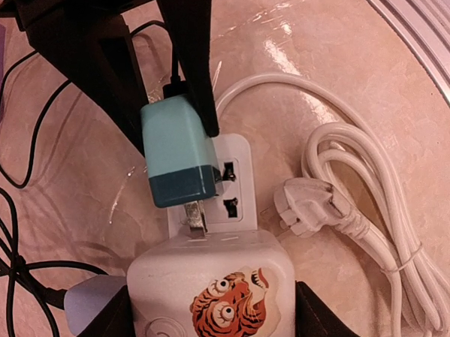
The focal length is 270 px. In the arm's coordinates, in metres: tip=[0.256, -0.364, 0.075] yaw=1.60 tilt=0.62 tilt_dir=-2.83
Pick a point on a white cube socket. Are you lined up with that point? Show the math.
White cube socket: pixel (209, 287)
Going straight down, the gripper lands at: (213, 297)
Gap right in the image ≈ 0.003 m
Gap up in the image ≈ 0.011 m
Image right, in the arm's axes = (cos(yaw), sin(yaw)) = (cos(1.60), sin(1.60)) = (-0.029, 1.000)
Image up, in the arm's axes = (-sin(yaw), cos(yaw)) = (-1.000, -0.029)
Move = gap right × image right + gap up × image up = 0.003 × (-0.029, 1.000) + 0.011 × (-1.000, -0.029) = (-0.011, 0.003) m
Target = tip + move = (0.256, -0.364) + (-0.011, 0.003) = (0.245, -0.361) m
Distance to move = √((-0.011)² + 0.003²) = 0.011 m
Lined up (within 0.02 m)? 0.011 < 0.02, so yes
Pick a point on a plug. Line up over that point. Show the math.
Plug: pixel (179, 147)
Going straight down, the gripper lands at: (213, 297)
Gap right in the image ≈ -0.012 m
Gap up in the image ≈ 0.059 m
Image right, in the arm's axes = (cos(yaw), sin(yaw)) = (cos(1.60), sin(1.60)) = (-0.029, 1.000)
Image up, in the arm's axes = (-sin(yaw), cos(yaw)) = (-1.000, -0.029)
Move = gap right × image right + gap up × image up = -0.012 × (-0.029, 1.000) + 0.059 × (-1.000, -0.029) = (-0.059, -0.014) m
Target = tip + move = (0.256, -0.364) + (-0.059, -0.014) = (0.197, -0.378) m
Distance to move = √((-0.059)² + (-0.014)²) = 0.061 m
Lined up before moving (within 0.02 m)? 0.061 ≥ 0.02, so no
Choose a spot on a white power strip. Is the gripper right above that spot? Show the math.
White power strip: pixel (235, 173)
Going straight down, the gripper lands at: (213, 297)
Gap right in the image ≈ 0.006 m
Gap up in the image ≈ 0.053 m
Image right, in the arm's axes = (cos(yaw), sin(yaw)) = (cos(1.60), sin(1.60)) = (-0.029, 1.000)
Image up, in the arm's axes = (-sin(yaw), cos(yaw)) = (-1.000, -0.029)
Move = gap right × image right + gap up × image up = 0.006 × (-0.029, 1.000) + 0.053 × (-1.000, -0.029) = (-0.053, 0.004) m
Target = tip + move = (0.256, -0.364) + (-0.053, 0.004) = (0.203, -0.360) m
Distance to move = √((-0.053)² + 0.004²) = 0.053 m
Lined up (within 0.02 m)? 0.053 ≥ 0.02, so no
